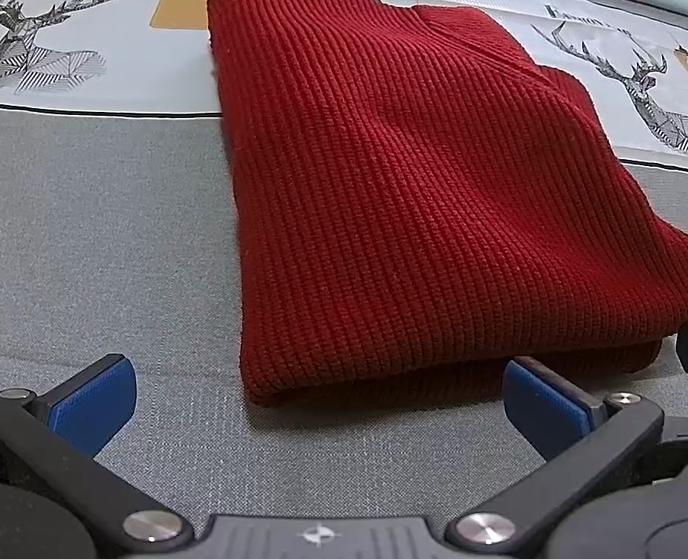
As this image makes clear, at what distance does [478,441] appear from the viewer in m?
0.268

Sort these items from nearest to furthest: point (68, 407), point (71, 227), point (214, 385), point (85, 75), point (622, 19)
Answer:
point (68, 407), point (214, 385), point (71, 227), point (85, 75), point (622, 19)

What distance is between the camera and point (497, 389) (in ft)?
0.932

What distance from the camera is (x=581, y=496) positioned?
0.225ft

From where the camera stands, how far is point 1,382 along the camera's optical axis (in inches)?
9.72

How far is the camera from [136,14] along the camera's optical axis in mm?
451

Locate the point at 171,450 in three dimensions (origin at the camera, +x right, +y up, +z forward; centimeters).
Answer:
(-7.9, -8.1, 24.7)

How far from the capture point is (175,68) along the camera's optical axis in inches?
16.19

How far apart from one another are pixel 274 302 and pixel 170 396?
74mm

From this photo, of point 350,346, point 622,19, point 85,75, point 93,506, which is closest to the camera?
point 93,506

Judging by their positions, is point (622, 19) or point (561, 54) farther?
point (622, 19)

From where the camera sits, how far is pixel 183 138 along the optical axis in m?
0.365

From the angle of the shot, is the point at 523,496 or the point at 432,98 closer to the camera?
the point at 523,496

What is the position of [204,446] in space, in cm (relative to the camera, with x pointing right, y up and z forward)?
(-6.4, -7.9, 25.1)

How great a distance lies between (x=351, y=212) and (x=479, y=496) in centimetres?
14.8

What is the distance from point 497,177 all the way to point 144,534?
0.852 ft

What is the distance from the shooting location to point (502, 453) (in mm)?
266

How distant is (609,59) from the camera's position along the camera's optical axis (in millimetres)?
531

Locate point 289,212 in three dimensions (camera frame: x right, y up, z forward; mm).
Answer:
(-25, 31, 258)

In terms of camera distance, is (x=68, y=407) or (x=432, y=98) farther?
(x=432, y=98)

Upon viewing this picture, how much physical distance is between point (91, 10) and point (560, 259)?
459mm

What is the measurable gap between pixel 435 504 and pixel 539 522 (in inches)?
7.94

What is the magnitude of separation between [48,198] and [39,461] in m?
0.296
